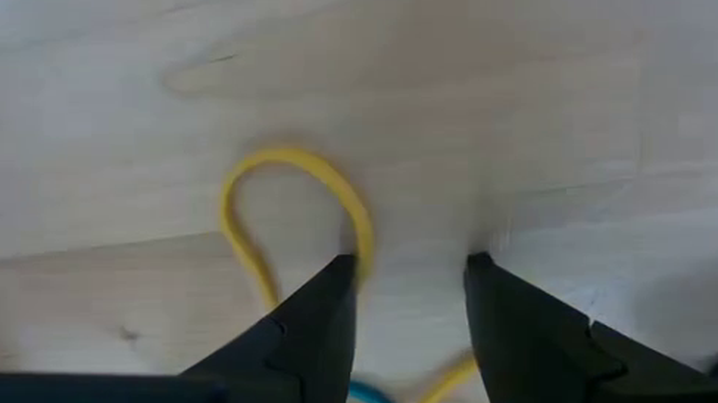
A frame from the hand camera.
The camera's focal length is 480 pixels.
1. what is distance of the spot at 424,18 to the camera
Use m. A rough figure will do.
0.07
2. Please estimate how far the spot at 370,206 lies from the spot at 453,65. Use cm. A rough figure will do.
3
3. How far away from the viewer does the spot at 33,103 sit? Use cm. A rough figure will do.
9
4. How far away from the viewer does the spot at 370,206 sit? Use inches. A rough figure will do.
4
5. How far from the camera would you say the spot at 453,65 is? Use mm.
76
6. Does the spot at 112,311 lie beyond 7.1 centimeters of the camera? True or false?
True.
